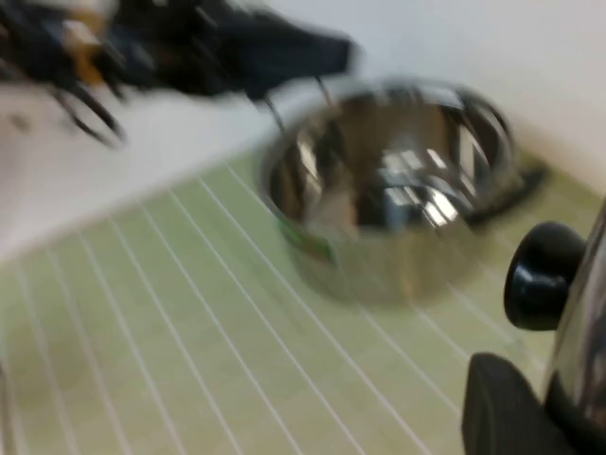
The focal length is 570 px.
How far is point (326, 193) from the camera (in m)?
0.618
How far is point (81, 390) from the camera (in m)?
0.549
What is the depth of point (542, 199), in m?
0.588
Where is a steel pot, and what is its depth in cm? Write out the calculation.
Location: (380, 185)
Edge pixels: (357, 93), (451, 281)
Apparent size = √((451 - 357)² + (281 - 93)²) = 210 px
Actual size ≈ 21.2 cm
Depth = focal length × actual size / apparent size = 570 × 21.2 / 210 = 57.5 cm
